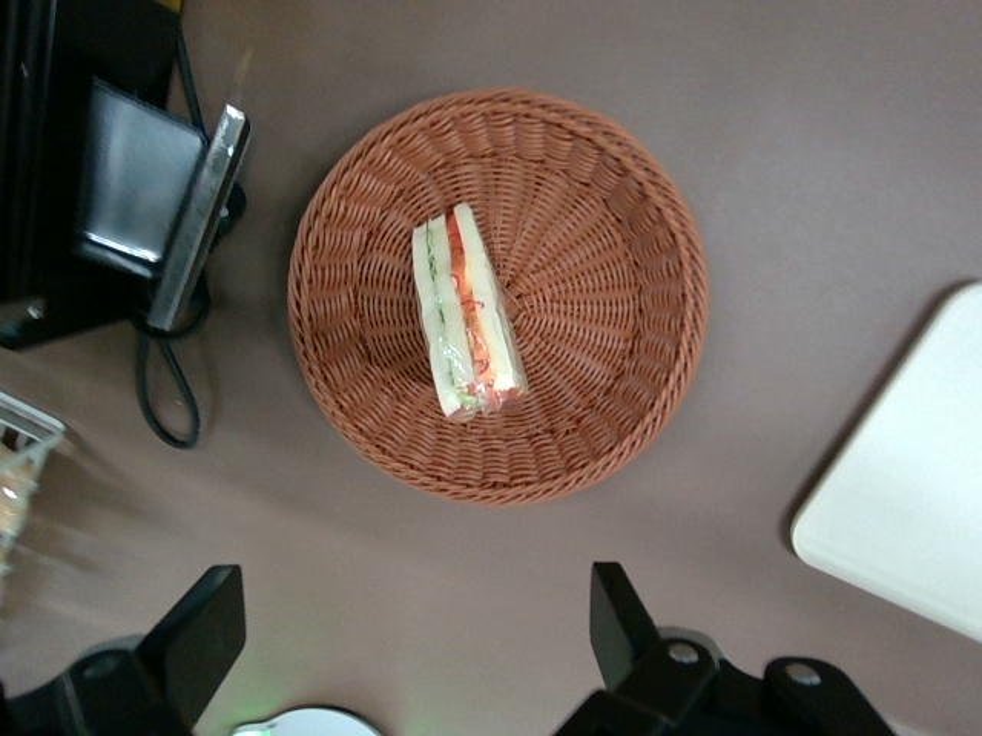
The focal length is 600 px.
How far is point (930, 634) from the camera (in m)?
0.537
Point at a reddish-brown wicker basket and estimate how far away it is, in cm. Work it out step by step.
Location: (588, 230)
Endpoints: (290, 296), (706, 296)
Size in pixels = 706 - 290 = 416 px
Actual size ≈ 28.8 cm
Depth = focal length × actual size / size in pixels = 600 × 28.8 / 416 = 41.5 cm
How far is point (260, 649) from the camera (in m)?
0.576
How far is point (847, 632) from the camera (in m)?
0.541
